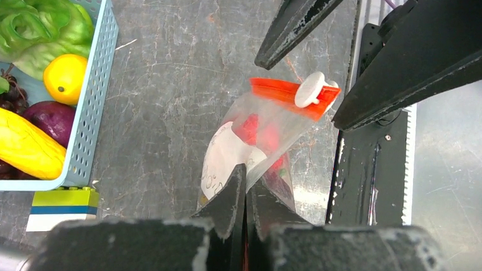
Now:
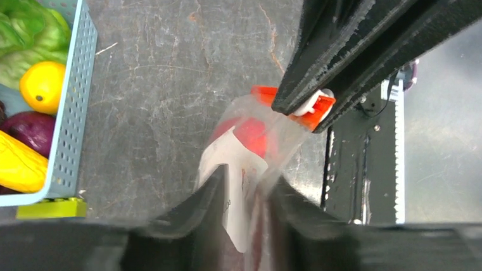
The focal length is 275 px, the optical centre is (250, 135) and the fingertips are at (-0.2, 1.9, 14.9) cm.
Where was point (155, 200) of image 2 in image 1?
[164, 195]
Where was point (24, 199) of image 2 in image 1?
[41, 185]
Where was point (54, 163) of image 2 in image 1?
[71, 153]
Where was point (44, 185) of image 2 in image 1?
[61, 173]
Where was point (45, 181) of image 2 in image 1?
[63, 169]
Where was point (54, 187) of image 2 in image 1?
[70, 176]
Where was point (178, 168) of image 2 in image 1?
[188, 165]
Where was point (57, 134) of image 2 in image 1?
[76, 125]
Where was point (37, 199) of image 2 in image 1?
[53, 186]
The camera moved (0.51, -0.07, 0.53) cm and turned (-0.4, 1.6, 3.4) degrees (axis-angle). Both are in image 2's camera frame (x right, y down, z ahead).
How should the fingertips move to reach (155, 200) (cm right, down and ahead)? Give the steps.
In image 1: (164, 195)
Lens distortion: small
Without the rotation = (164, 195) rotated by (0.4, -1.6, -3.4) degrees = (159, 199)
Shift in x = 159 - 155 = 4 px, too small to triangulate
Depth ≈ 37.6 cm
Right of the camera = (x - centre x) × depth / focal length = (155 - 250) × 37.6 / 275 = -13.0 cm
Down from the camera = (y - centre y) × depth / focal length = (200 - 135) × 37.6 / 275 = 8.9 cm
Offset = (right, down, depth) - fingertips = (-13.0, 8.9, 37.6) - (-0.2, 1.9, 14.9) = (-12.8, 7.0, 22.7) cm
Between the fingers? no
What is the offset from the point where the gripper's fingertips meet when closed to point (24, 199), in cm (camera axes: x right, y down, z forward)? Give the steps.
In image 1: (41, 185)
Lens distortion: small
Without the rotation = (41, 185) rotated by (0.4, -1.6, -3.4) degrees = (32, 197)
Shift in x = 32 - 24 = 8 px, too small to triangulate
Depth ≈ 27.9 cm
Right of the camera ≈ -23.2 cm
Down from the camera ≈ 6.6 cm
Offset = (right, down, depth) - fingertips = (-23.2, 6.6, 27.9) - (-0.2, 1.9, 14.9) = (-23.0, 4.7, 13.0) cm
Between the fingers? no
